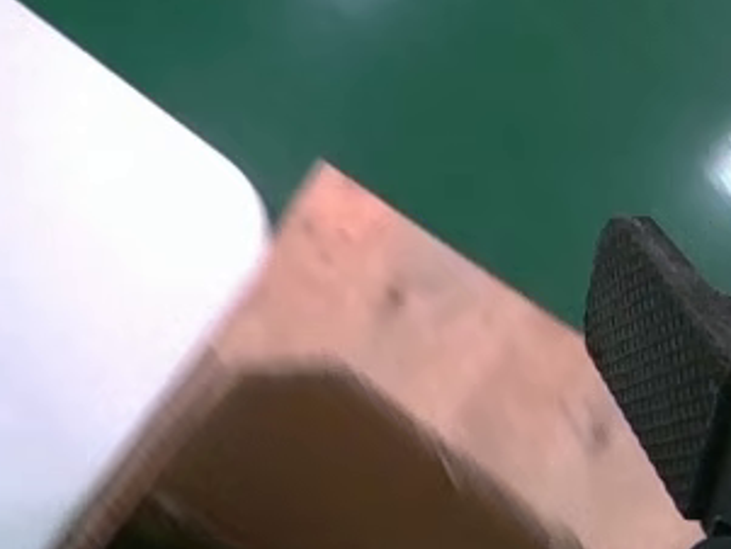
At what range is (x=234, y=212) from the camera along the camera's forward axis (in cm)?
55.1

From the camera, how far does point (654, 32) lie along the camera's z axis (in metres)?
0.74

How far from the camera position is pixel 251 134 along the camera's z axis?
59.2cm

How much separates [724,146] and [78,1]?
0.42 metres

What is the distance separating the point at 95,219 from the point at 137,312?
5.3 cm

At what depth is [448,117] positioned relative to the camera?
65.1 centimetres

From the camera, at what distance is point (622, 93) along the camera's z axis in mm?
707

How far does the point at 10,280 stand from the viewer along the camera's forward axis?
1.615ft

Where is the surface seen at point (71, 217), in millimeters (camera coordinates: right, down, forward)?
(-148, -28, 516)

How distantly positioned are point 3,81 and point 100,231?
99 millimetres

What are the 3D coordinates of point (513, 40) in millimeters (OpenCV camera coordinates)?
(92, -151, 693)

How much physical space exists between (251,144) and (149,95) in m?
0.06

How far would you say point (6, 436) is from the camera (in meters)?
0.47

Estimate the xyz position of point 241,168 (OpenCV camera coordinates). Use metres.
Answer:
(-0.069, -0.058, 0.579)

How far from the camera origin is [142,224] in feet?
1.74

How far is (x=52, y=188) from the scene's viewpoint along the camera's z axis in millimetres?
518
